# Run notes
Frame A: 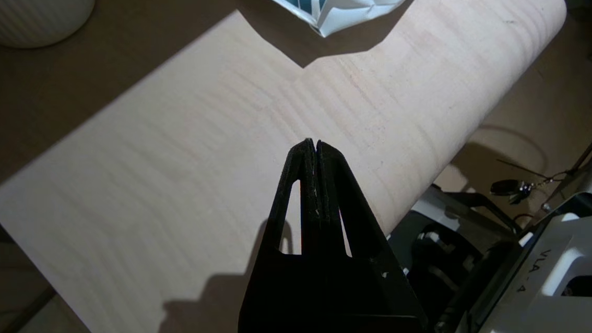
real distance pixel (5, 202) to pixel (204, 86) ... 5.9 inches.
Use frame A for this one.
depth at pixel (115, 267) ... 8.2 inches.
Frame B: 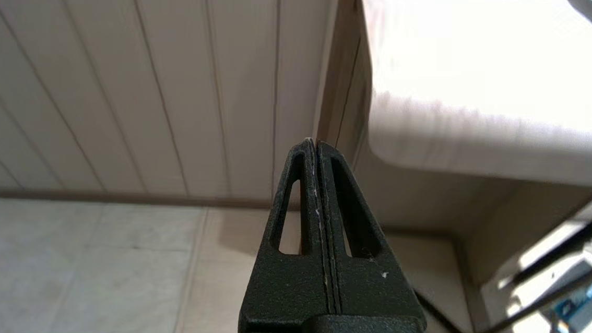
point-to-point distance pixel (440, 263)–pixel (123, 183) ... 39.6 inches.
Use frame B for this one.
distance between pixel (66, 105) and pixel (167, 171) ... 12.6 inches.
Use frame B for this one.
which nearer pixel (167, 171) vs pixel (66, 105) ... Pixel (66, 105).
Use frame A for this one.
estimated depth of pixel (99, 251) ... 8.3 inches.
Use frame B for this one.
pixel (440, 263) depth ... 39.4 inches.
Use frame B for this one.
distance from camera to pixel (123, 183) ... 42.8 inches.
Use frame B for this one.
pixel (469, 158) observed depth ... 10.5 inches.
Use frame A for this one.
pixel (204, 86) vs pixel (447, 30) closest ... Pixel (204, 86).
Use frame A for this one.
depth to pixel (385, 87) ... 10.9 inches.
